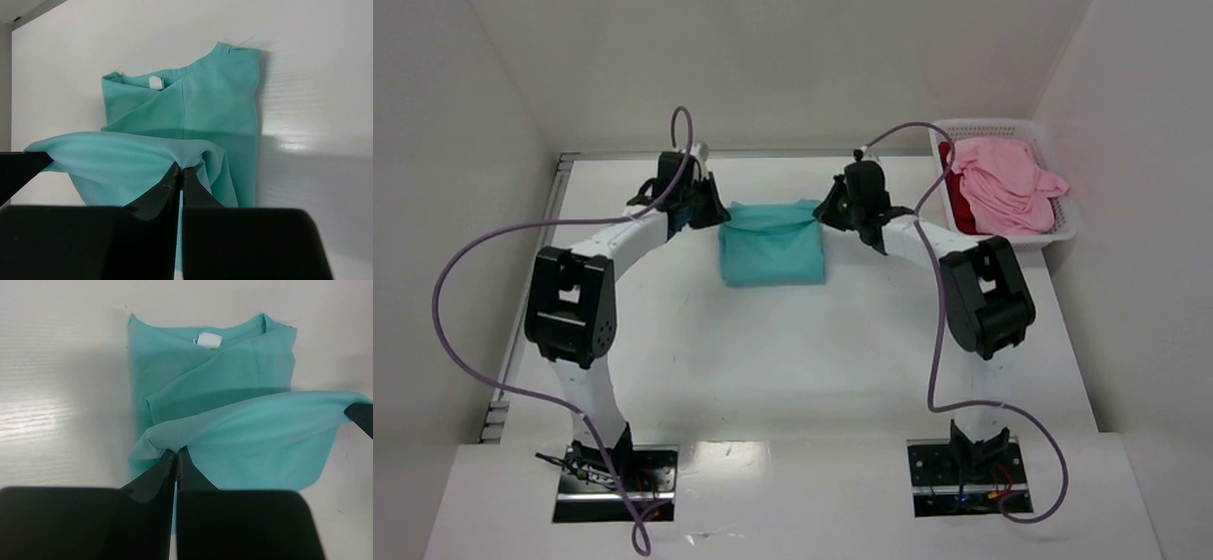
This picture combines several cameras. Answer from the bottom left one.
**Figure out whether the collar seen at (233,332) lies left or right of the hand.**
Right.

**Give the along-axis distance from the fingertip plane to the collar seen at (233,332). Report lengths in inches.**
6.6 inches.

